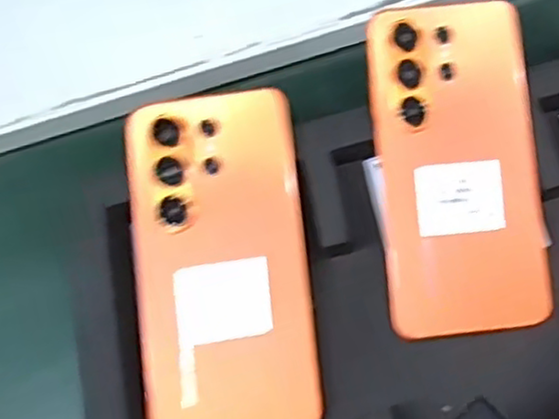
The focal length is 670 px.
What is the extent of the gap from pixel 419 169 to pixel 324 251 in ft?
0.206

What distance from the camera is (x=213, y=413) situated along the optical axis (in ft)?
1.104

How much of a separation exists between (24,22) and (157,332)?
22.1 cm

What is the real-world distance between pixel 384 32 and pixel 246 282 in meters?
0.144

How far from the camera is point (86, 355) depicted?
0.349m

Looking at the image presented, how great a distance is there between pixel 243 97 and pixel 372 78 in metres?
0.066

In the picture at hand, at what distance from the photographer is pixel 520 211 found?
32.2 centimetres

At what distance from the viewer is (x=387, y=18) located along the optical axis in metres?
0.344

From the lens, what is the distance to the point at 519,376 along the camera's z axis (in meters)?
0.311

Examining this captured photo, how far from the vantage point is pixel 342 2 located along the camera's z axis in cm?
39.3

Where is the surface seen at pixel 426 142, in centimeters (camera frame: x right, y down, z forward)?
(7.5, -3.4, 33.5)

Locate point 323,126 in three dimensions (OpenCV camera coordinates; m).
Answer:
(0.024, -0.043, 0.351)

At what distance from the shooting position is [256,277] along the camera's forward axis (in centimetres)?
34.3

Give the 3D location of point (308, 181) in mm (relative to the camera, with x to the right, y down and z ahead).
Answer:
(16, -14, 346)

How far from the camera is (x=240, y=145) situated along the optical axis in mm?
352

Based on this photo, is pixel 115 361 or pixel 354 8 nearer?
pixel 115 361

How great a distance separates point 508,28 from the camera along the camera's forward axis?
1.079 ft

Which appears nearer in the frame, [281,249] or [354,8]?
[281,249]

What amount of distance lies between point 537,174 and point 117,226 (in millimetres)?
212

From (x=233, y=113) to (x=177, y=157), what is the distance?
0.114 ft
